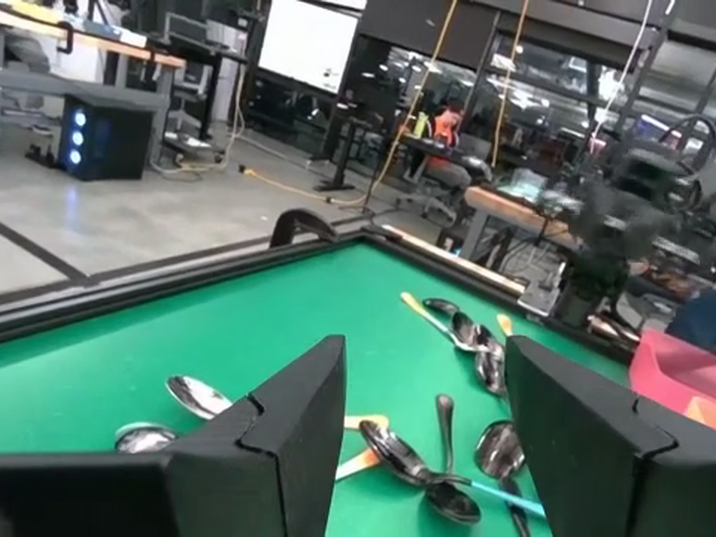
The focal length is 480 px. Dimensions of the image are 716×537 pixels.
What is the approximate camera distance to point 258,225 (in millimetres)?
3223

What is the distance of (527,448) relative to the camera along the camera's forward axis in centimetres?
9.2

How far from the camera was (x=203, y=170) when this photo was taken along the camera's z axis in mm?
3986

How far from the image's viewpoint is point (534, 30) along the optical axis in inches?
181.13

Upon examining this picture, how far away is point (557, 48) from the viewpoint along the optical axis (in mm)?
4562

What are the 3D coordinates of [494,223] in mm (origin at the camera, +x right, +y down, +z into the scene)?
(658, -218, 2295)

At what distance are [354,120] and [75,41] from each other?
6.815ft

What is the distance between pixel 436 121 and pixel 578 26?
1.725 meters

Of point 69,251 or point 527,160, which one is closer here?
point 69,251

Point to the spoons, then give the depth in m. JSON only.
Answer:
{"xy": [422, 470], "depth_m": 0.331}

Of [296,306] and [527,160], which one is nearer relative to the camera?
[296,306]

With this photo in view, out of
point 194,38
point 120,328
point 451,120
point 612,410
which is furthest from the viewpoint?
point 451,120

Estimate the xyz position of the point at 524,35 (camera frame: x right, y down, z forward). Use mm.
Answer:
(1628, -2281, 4640)

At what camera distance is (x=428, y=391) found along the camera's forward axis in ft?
1.476

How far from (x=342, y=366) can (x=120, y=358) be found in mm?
325

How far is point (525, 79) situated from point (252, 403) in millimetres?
5229

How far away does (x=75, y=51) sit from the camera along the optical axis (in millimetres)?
3108

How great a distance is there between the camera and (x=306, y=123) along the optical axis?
546.4cm
